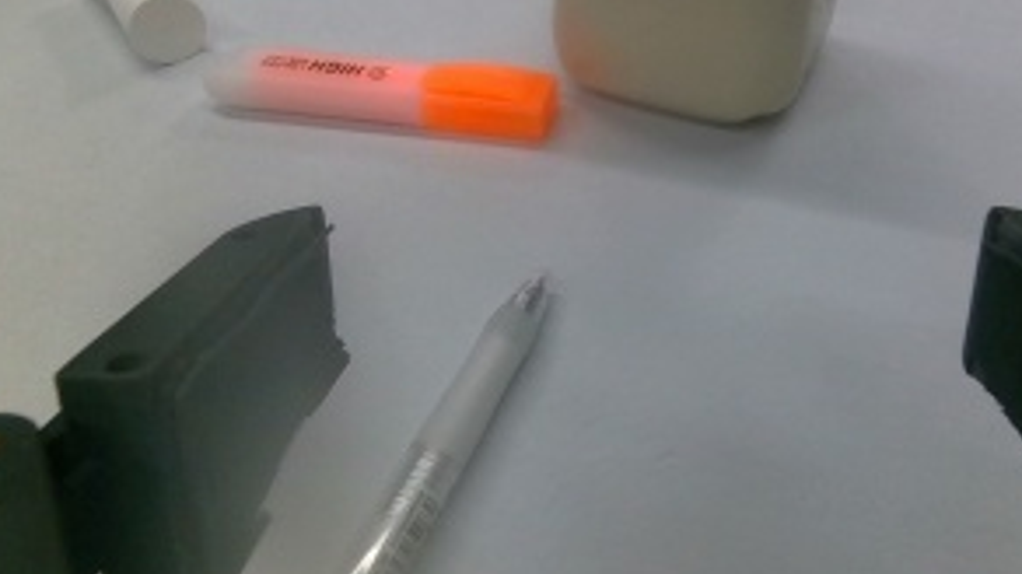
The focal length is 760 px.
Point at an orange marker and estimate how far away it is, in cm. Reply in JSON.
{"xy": [491, 99], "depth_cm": 23.9}
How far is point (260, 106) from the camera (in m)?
0.253
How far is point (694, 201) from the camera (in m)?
0.218
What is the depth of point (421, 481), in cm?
15.6
